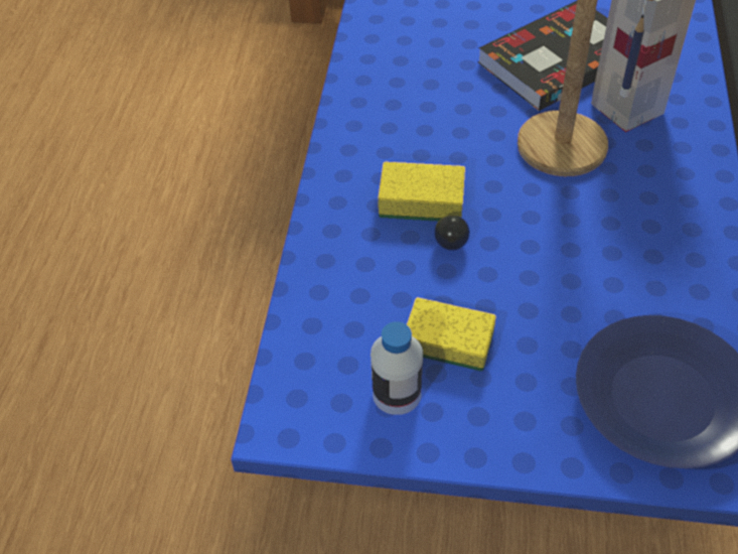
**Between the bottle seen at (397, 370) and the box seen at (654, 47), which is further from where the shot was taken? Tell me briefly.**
That would be the box.

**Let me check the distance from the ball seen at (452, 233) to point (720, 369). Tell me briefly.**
Approximately 33.0 cm.

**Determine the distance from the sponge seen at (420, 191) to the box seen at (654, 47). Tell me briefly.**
Close to 34.2 cm.

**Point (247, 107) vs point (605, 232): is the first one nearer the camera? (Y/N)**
N.

